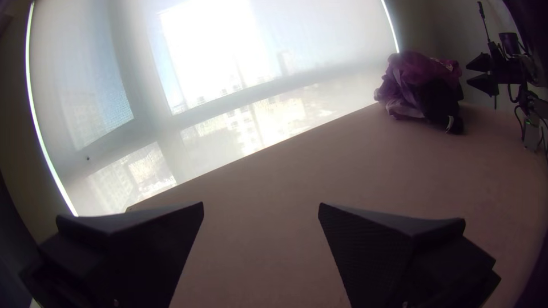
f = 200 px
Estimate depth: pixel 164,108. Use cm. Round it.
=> 60
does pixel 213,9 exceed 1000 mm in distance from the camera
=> No
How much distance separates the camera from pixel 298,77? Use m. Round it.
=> 0.72
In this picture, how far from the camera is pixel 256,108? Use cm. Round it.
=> 70
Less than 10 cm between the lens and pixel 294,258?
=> No
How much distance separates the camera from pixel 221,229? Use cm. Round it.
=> 28
